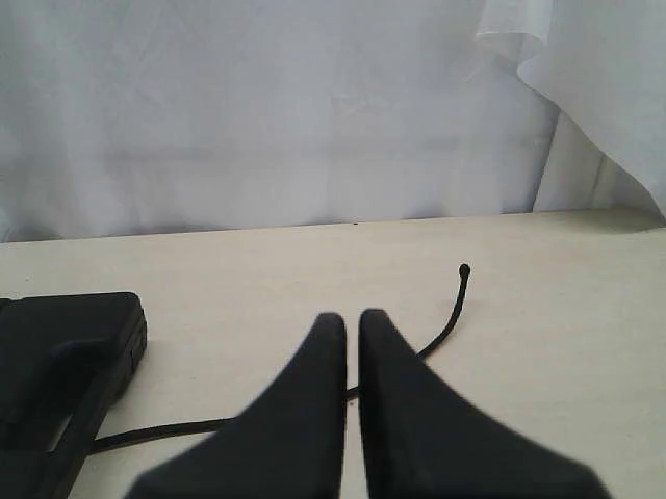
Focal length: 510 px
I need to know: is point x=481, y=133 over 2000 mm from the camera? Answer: No
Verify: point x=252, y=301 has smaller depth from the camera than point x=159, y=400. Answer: No
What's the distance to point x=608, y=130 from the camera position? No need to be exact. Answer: 583 mm
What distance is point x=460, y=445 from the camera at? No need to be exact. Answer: 62 mm
